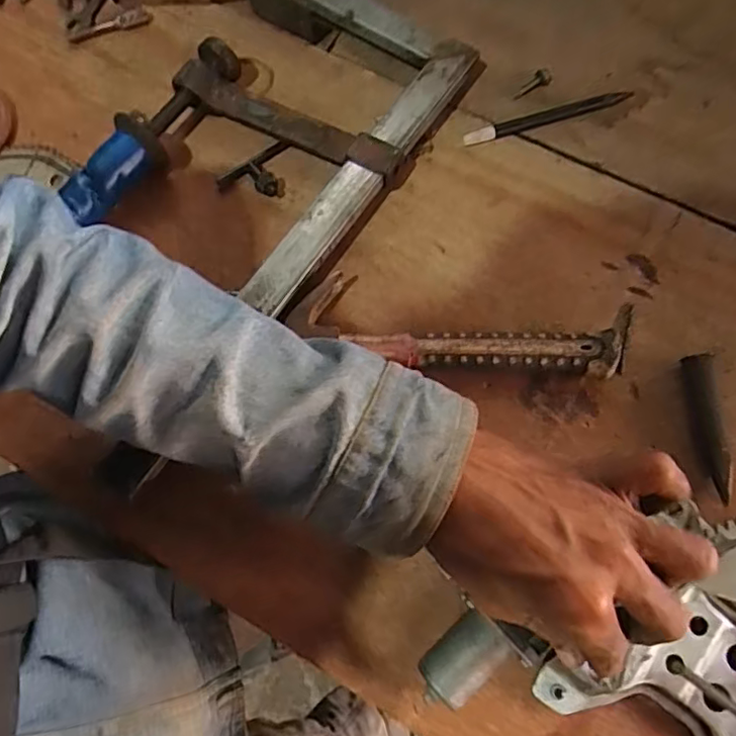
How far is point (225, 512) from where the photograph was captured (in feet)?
1.18

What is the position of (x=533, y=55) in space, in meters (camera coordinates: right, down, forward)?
(0.130, -0.245, 0.464)

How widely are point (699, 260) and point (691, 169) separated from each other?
7.4 centimetres

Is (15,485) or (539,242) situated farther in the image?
(539,242)

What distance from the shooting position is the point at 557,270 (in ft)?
1.35

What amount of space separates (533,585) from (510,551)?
16 millimetres

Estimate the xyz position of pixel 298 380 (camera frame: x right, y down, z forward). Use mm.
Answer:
(-31, 6, 267)

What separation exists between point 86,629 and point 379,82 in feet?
1.41

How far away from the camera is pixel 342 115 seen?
47.0 centimetres

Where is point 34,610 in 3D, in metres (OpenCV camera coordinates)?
(-0.168, 0.122, 0.299)

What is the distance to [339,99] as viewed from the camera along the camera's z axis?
471mm

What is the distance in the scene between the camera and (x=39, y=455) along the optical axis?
0.38m

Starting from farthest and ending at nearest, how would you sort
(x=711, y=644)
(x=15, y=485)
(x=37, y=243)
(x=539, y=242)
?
(x=539, y=242) → (x=15, y=485) → (x=711, y=644) → (x=37, y=243)

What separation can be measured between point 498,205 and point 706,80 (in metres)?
0.20

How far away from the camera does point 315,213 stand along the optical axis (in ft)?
1.30

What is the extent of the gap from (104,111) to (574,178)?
0.36m

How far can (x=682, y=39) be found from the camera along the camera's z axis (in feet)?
1.54

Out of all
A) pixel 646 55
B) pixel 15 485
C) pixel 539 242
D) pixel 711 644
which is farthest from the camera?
pixel 646 55

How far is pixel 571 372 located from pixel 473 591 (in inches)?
6.88

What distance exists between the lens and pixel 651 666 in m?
0.31

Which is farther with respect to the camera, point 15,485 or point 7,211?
point 15,485

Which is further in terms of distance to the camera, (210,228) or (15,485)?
(210,228)

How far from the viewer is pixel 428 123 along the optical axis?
0.43 m
